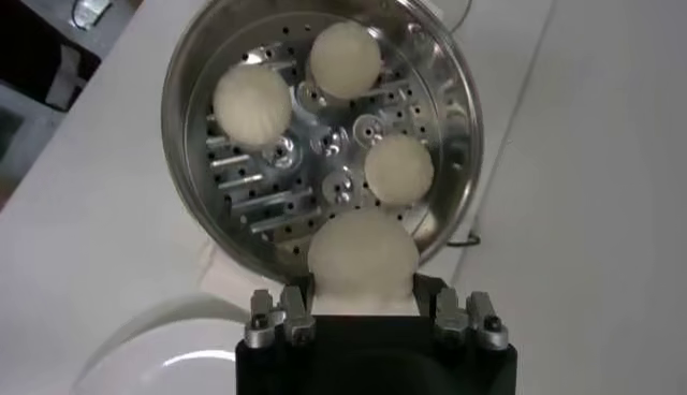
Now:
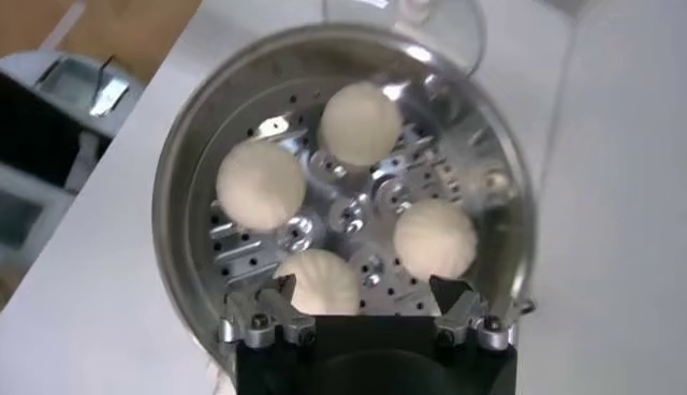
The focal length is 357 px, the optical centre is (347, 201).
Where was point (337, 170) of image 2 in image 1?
[321, 100]
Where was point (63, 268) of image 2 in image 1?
[64, 171]
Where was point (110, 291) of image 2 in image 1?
[107, 195]
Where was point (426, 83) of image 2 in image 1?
[408, 29]
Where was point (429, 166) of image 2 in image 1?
[403, 106]
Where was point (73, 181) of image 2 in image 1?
[54, 96]
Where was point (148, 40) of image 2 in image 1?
out of view
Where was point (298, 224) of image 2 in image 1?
[283, 143]
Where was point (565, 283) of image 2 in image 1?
[511, 226]
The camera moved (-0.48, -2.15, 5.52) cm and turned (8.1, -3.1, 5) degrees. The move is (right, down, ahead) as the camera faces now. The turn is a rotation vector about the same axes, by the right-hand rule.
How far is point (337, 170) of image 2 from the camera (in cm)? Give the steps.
In image 1: (321, 100)
Lens distortion: small
Corrected for the turn = (321, 100) rotated by (-8.1, 3.1, -5) degrees = (335, 155)
Parallax in y = 155 − 170 = -15 px
Pixels from centre = 155 − 201 = -46 px
Depth = (focal length × move down − pixels from centre × move ahead) / parallax = (357 × (-2.15) − (-46) × 5.52) / (-15) = (-767.55 − (-253.92)) / (-15) = -513.63 / (-15) = 34.2 cm
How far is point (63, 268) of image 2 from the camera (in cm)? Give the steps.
In image 1: (64, 171)
Lens distortion: small
Corrected for the turn = (64, 171) rotated by (-8.1, 3.1, -5) degrees = (94, 245)
Parallax in x = 94 − 63 = 31 px
Pixels from centre = 94 − 347 = -253 px
Depth = (focal length × move right − pixels from centre × move ahead) / parallax = (357 × (-0.48) − (-253) × 5.52) / 31 = (-171.36 − (-1396.56)) / 31 = 1225.2 / 31 = 39.5 cm
